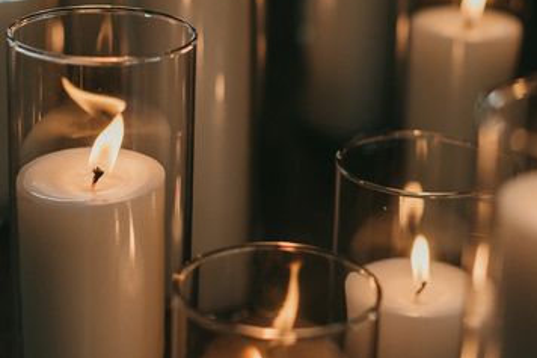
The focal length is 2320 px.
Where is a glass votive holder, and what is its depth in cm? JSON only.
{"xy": [98, 246], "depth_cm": 121.0}
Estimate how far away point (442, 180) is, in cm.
140.8
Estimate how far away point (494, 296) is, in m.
1.043
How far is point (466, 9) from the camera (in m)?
1.603
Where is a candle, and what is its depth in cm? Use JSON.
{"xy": [92, 317], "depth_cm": 121.8}
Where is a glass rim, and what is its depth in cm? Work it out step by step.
Location: (269, 330)
Opposite edges: (172, 290), (380, 295)
Size in pixels = sqrt((380 - 172)**2 + (295 - 290)**2) = 208 px
Real size ~ 10.0 cm
Depth = focal length * real size / size in pixels = 2320 * 10.0 / 208 = 111.5 cm
